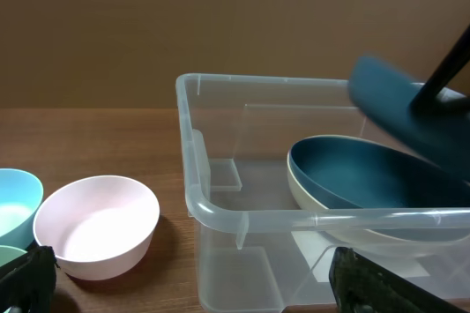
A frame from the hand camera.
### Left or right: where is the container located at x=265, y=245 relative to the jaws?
right

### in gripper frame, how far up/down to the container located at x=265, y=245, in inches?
2.4 down

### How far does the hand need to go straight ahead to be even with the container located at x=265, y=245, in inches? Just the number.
2.9

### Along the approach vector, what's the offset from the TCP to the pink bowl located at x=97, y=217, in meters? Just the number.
0.196

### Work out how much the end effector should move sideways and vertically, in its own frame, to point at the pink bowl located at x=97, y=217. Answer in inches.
4.4 to the left / 5.2 down

